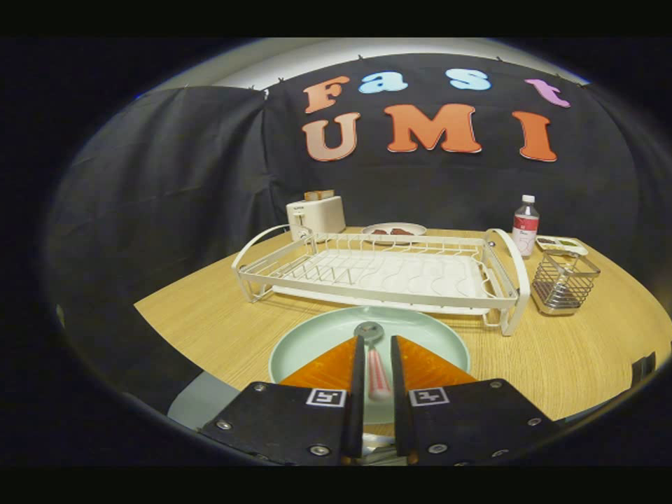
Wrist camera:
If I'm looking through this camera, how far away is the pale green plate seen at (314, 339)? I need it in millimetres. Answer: about 259 mm
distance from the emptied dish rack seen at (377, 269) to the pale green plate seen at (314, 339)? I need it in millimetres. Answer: about 239 mm
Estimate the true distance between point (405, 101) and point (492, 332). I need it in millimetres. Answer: about 907 mm
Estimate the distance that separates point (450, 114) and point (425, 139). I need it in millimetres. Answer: about 158 mm
